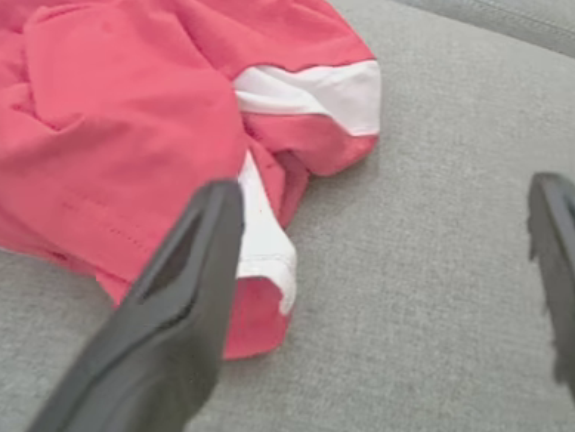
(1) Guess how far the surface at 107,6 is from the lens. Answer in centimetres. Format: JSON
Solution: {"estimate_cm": 31.3}
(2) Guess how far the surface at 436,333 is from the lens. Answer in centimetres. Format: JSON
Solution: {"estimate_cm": 27.2}
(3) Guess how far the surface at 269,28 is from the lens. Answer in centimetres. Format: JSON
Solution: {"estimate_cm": 36.2}
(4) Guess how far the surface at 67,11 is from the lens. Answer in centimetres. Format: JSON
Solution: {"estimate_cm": 31.5}
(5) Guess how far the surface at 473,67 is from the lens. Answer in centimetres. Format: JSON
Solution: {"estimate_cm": 42.4}
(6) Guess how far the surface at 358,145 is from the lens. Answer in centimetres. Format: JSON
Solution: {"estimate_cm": 31.1}
